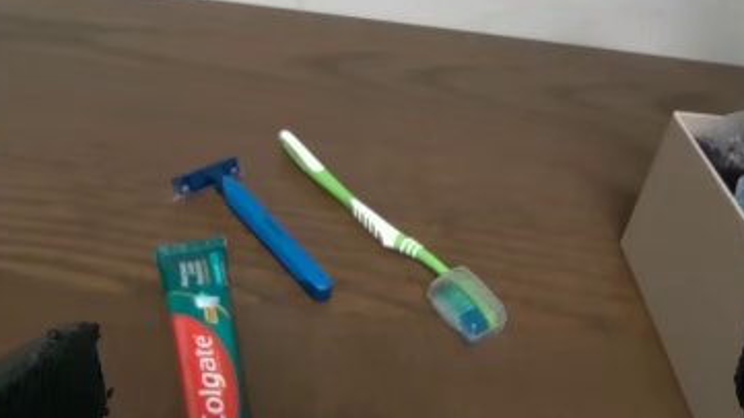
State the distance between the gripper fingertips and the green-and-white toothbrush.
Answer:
23.1 cm
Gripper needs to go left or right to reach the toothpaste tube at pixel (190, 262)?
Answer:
Left
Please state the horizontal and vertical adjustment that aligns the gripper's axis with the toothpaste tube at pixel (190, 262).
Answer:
Left: 10.4 cm, then down: 13.0 cm
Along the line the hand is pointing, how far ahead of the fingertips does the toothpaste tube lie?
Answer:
18.4 cm
